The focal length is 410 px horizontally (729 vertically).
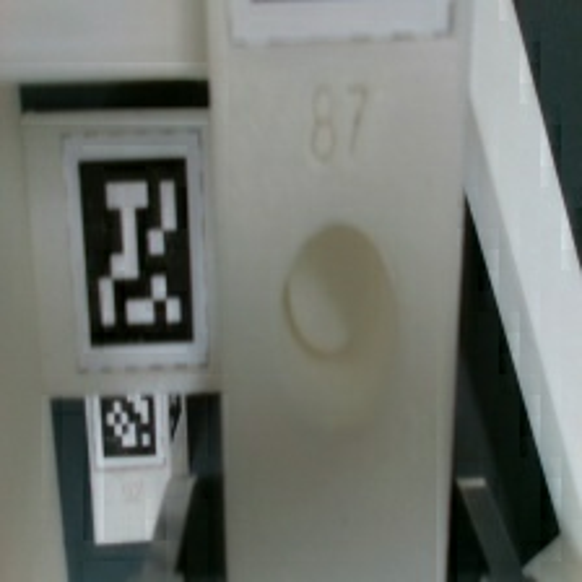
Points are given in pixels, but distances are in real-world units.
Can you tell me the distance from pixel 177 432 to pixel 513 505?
0.509 ft

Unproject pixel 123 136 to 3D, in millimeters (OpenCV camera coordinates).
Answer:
(-34, -17, 81)

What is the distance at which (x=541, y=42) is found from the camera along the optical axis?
0.167m

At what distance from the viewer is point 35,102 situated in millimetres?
164

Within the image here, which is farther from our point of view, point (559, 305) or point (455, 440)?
point (455, 440)

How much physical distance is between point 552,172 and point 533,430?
71mm

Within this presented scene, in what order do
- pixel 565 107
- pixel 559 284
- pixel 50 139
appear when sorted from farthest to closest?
1. pixel 565 107
2. pixel 559 284
3. pixel 50 139

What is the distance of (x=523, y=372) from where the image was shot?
17.4cm

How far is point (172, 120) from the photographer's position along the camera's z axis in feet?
0.267

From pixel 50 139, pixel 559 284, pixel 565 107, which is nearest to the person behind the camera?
pixel 50 139

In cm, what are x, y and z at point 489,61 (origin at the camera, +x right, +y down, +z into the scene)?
(6.6, -4.3, 14.0)

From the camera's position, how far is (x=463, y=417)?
7.33 inches

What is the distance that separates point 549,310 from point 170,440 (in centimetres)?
15.1

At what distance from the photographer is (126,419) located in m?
0.168

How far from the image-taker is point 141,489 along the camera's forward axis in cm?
17.2

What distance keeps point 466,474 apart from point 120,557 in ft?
0.532

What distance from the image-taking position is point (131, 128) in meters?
0.081

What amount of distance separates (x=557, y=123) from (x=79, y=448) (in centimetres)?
22.2

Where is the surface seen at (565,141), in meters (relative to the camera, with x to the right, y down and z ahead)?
(0.113, -0.034, 0.172)

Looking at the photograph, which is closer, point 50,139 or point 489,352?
point 50,139

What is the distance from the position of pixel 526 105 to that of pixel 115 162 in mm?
132

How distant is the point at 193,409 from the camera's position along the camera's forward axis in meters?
0.185

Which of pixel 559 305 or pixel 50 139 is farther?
pixel 559 305
